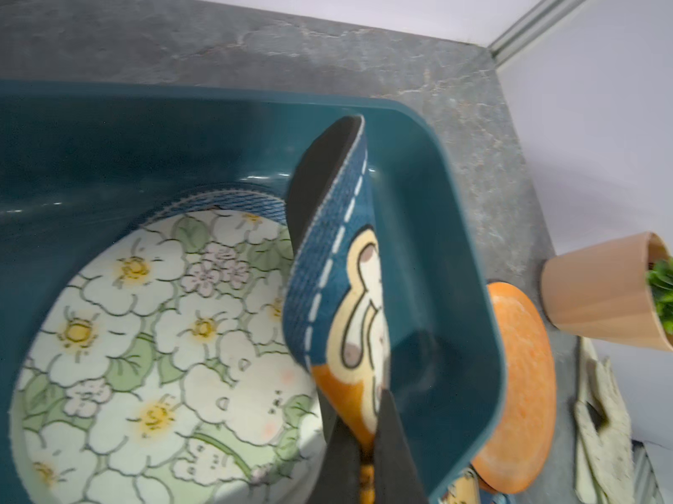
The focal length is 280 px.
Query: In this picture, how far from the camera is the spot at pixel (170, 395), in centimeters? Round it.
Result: 17 cm.
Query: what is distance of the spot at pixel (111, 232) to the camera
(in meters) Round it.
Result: 0.18 m.
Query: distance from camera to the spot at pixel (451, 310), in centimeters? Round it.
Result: 25 cm.
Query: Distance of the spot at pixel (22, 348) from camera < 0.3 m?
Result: Yes.
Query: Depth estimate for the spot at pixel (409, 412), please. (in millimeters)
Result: 237 mm.
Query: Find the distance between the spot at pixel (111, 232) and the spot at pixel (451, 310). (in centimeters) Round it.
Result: 26 cm.
